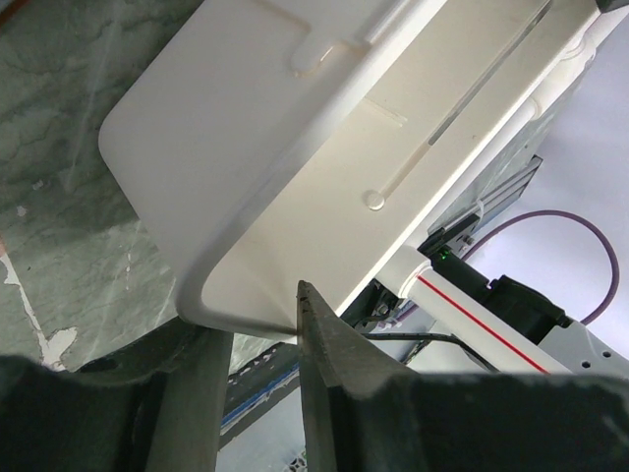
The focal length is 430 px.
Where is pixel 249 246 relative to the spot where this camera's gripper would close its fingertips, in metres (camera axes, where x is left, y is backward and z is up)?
(0.010, -0.026, 0.014)

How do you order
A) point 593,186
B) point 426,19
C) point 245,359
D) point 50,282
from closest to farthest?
1. point 426,19
2. point 50,282
3. point 245,359
4. point 593,186

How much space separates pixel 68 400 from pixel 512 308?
44.2cm

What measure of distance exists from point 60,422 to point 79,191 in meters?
0.10

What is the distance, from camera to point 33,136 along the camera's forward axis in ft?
0.34

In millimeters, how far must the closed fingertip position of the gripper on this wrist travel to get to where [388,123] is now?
89

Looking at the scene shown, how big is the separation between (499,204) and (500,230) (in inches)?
3.66

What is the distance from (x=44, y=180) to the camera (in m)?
0.11

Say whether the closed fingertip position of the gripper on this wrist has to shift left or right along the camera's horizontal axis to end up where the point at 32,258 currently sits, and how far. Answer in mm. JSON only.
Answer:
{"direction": "left", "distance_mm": 70}

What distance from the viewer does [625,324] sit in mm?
669

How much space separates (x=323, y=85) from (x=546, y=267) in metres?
0.75

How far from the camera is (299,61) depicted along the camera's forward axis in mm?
91

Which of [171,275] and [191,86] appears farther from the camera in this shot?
[171,275]

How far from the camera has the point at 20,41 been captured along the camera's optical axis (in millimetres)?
90

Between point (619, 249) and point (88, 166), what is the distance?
2.368 ft

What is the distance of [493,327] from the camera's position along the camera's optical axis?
0.30m

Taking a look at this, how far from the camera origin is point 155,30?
111mm

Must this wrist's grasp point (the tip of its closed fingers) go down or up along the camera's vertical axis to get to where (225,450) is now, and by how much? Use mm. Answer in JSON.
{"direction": "down", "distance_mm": 183}

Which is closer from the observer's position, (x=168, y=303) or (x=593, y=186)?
(x=168, y=303)

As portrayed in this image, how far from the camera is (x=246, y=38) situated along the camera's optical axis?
0.10 metres

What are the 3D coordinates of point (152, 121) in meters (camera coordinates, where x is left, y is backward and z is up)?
(0.041, -0.106, 0.029)

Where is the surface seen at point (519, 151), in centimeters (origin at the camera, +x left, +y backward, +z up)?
(-24.4, -52.5, 10.1)

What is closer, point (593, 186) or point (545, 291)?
point (593, 186)

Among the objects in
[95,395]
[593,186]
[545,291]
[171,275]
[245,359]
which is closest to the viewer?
[95,395]

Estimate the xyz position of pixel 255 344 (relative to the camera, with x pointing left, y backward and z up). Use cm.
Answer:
(4.2, -29.8, -7.7)

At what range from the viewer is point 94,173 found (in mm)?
123

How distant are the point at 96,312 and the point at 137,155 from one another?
8.5 cm
